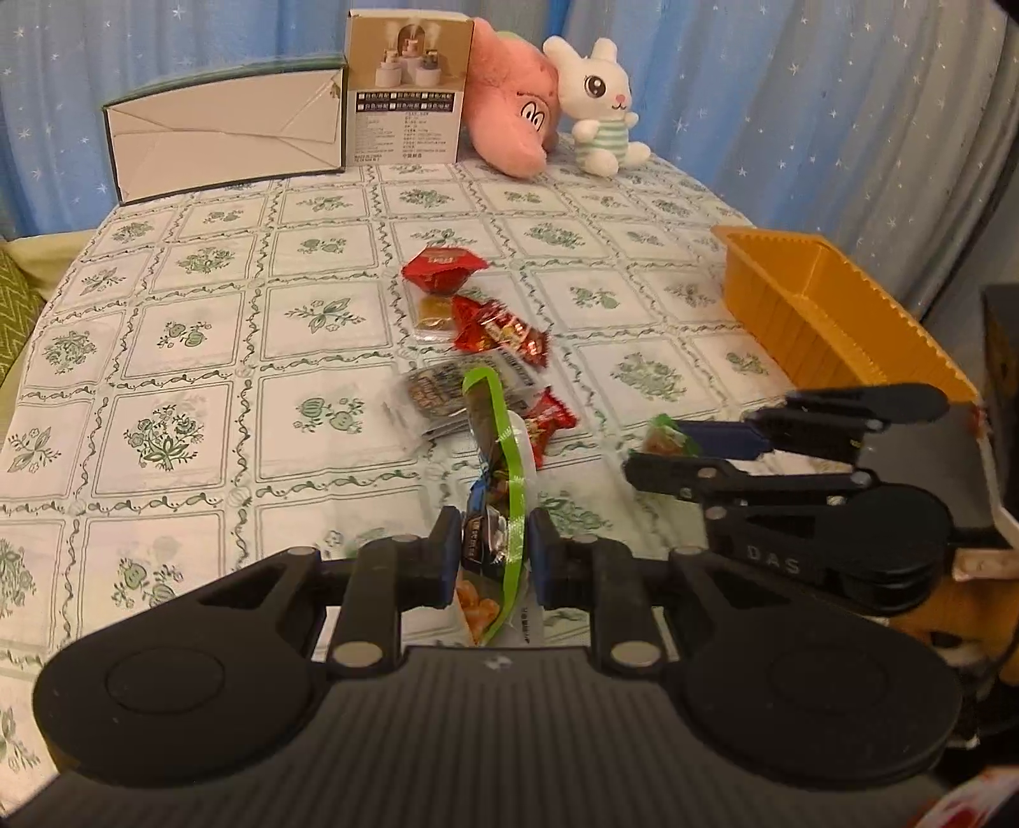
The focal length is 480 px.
**The basket at [815, 337] to the green-edged snack packet at [497, 507], how far?
(A) 288 mm (B) 191 mm**
A

**Can the hand, opened 54 mm, get around the red wrapper at [440, 271]?
(A) No (B) Yes**
B

